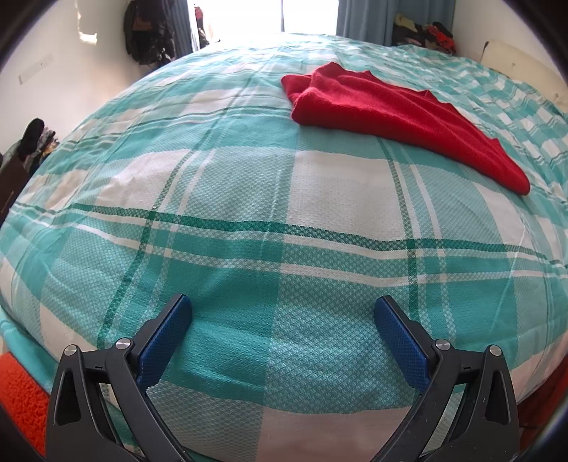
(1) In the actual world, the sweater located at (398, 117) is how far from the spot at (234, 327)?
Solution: 219 mm
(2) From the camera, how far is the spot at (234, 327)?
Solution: 92 mm
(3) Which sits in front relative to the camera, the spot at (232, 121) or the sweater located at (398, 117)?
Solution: the sweater located at (398, 117)
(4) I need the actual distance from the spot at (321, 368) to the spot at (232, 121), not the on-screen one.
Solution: 226 mm
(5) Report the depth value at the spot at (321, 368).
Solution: 80 mm
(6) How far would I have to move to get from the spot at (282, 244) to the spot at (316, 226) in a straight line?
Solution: 22 mm
